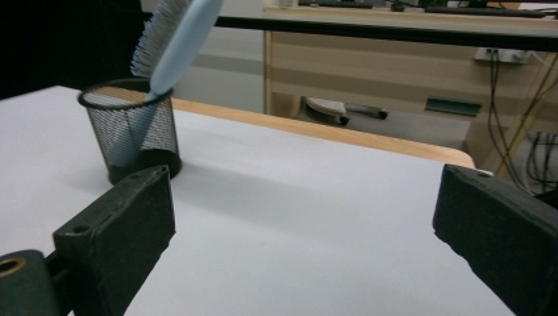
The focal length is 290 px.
What is the depth value of the cup at pixel <134, 138>? Roughly is fine.

0.3 meters

Could you estimate how far pixel <73, 30> is from the camera? Roughly is fine.

1.4 meters

Is it pixel <19, 144> or pixel <424, 71> that's farther from the camera?

pixel <424, 71>

Please tell me the depth of pixel <270, 36> as seen from the camera. Roughly is fine.

1.4 meters

Which is at less depth: pixel <546, 131> or pixel <73, 173>?

pixel <73, 173>

